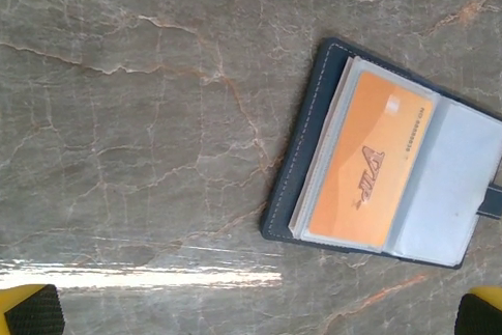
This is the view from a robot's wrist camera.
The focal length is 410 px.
The tan-orange credit card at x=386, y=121, left or right of the fingertips, and how much? Answer in cm. Tell me briefly.
From here, 6.6 cm to the right.

How far is it, along the gripper's heading, from the fingertips to the tan-orange credit card? Answer in cm. Tell me briefly.
It's 13.0 cm.

